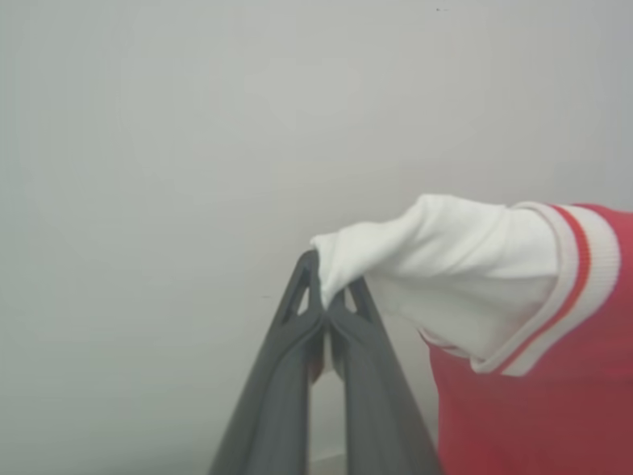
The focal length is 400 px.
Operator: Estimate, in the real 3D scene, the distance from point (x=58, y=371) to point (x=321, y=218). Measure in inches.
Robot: 13.5 in
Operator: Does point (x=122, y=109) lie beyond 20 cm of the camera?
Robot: yes
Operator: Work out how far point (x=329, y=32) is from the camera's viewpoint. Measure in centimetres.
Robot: 38.2 cm
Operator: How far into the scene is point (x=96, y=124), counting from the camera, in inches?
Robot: 15.4 in
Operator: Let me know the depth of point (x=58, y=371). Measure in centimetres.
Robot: 45.7 cm
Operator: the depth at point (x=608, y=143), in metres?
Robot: 0.478 m
